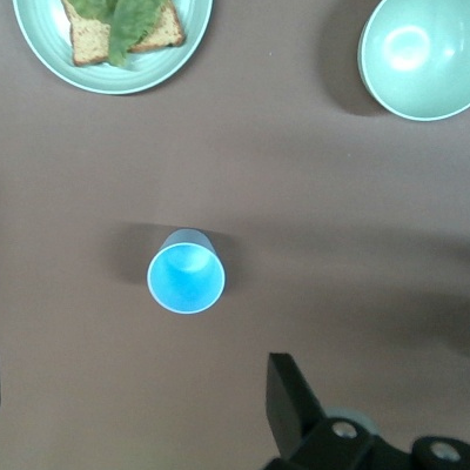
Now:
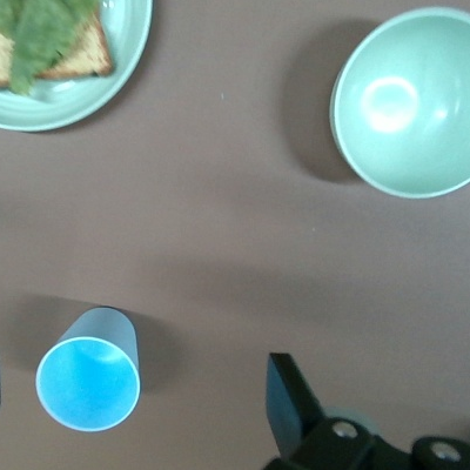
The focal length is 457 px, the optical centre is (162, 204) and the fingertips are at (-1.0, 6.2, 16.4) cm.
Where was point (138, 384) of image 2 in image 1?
[223, 277]
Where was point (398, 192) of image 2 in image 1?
[417, 117]
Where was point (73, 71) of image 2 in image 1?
[154, 44]
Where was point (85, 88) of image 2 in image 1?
[163, 56]
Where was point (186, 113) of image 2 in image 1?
[242, 69]
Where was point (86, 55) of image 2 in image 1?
[164, 31]
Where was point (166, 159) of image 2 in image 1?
[228, 107]
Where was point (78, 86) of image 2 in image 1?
[158, 55]
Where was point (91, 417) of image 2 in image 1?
[188, 304]
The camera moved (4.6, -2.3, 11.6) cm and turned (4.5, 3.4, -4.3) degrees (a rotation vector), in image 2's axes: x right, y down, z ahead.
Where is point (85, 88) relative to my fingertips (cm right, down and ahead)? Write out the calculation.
Match in image 1: (163, 56)
Lens distortion: small
Without the rotation = (163, 56) rotated by (-4.5, -3.4, 4.3) degrees = (146, 94)
Disparity in x = 146 - 85 = 61 px
Pixels from centre = 146 - 162 = -16 px
Depth = (focal length * move right - pixels from centre * move ahead) / disparity = (457 * 4.6 - (-16) * 11.6) / 61 = (2102.2 - (-185.6)) / 61 = 2287.8 / 61 = 37.5 cm
Right of the camera = (x - centre x) * depth / focal length = (85 - 162) * 37.5 / 457 = -6.3 cm
Down from the camera = (y - centre y) * depth / focal length = (88 - 204) * 37.5 / 457 = -9.5 cm
Offset = (right, down, depth) - fingertips = (-6.3, -9.5, 37.5) - (-1.0, 6.2, 16.4) = (-5.3, -15.7, 21.1) cm
Would closing now pinch that exact spot? no
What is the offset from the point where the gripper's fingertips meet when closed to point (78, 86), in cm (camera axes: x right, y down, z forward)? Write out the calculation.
Match in image 1: (158, 55)
Lens distortion: small
Without the rotation = (158, 55) rotated by (-4.5, -3.4, 4.3) degrees = (141, 93)
Disparity in x = 141 - 78 = 63 px
Pixels from centre = 141 - 162 = -21 px
Depth = (focal length * move right - pixels from centre * move ahead) / disparity = (457 * 4.6 - (-21) * 11.6) / 63 = (2102.2 - (-243.6)) / 63 = 2345.8 / 63 = 37.2 cm
Right of the camera = (x - centre x) * depth / focal length = (78 - 162) * 37.2 / 457 = -6.8 cm
Down from the camera = (y - centre y) * depth / focal length = (86 - 204) * 37.2 / 457 = -9.6 cm
Offset = (right, down, depth) - fingertips = (-6.8, -9.6, 37.2) - (-1.0, 6.2, 16.4) = (-5.8, -15.8, 20.8) cm
Would closing now pinch that exact spot? no
